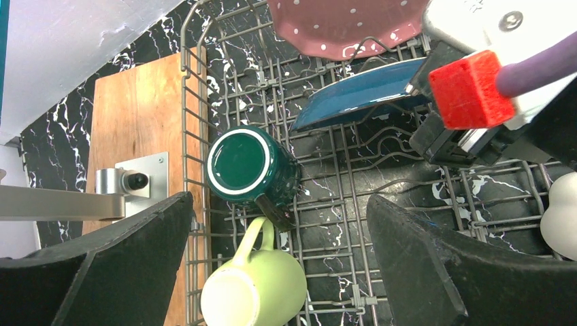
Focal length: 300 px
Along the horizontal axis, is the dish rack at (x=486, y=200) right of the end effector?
Yes
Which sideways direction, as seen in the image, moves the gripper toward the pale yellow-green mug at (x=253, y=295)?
Left
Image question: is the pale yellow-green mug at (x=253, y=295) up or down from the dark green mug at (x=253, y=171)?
Down
